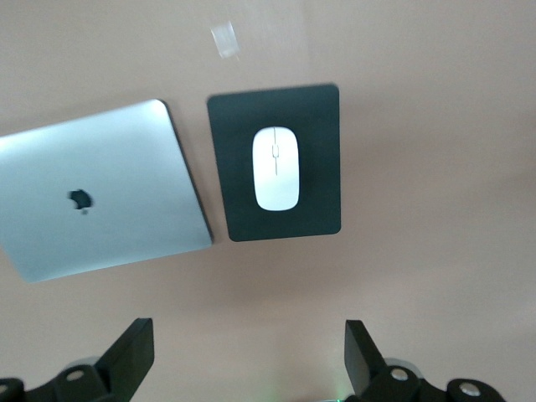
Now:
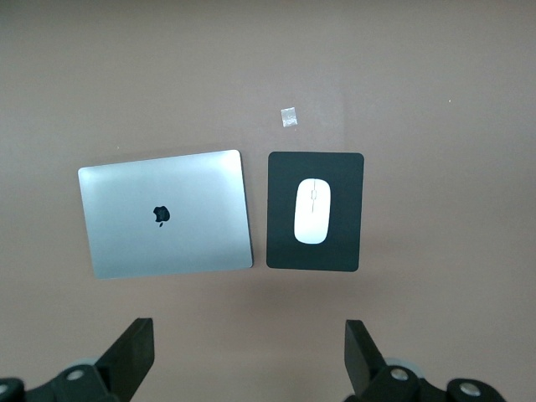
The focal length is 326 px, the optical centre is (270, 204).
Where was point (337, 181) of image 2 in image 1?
[304, 127]
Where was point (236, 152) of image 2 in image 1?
[159, 103]
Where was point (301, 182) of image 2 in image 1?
[257, 134]
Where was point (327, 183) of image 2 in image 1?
[291, 132]
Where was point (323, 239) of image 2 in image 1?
[295, 203]
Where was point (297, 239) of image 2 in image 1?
[262, 207]
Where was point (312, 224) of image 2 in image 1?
[279, 188]
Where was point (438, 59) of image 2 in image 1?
out of view
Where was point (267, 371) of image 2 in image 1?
[250, 343]
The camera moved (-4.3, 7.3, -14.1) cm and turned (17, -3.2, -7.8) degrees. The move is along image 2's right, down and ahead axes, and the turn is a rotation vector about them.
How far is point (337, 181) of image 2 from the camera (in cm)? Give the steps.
Match in image 1: (304, 127)
Lens distortion: small
Corrected for the turn = (304, 127) rotated by (-17, 3.2, 7.8) degrees = (325, 231)
Disparity in y = 231 − 181 = 50 px
Pixels from centre = 231 − 204 = 27 px
Depth = (focal length × move down − pixels from centre × move ahead) / disparity = (326 × 7.3 − 27 × (-14.1)) / 50 = (2379.8 − (-380.7)) / 50 = 2760.5 / 50 = 55.2 cm
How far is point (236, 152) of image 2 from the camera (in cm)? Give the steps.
Match in image 1: (159, 103)
Lens distortion: small
Corrected for the turn = (159, 103) rotated by (-17, 3.2, 7.8) degrees = (191, 191)
Disparity in x = 191 − 236 = -45 px
Pixels from centre = 191 − 270 = -79 px
Depth = (focal length × move right − pixels from centre × move ahead) / disparity = (326 × (-4.3) − (-79) × (-14.1)) / (-45) = (-1401.8 − 1113.9) / (-45) = -2515.7 / (-45) = 55.9 cm
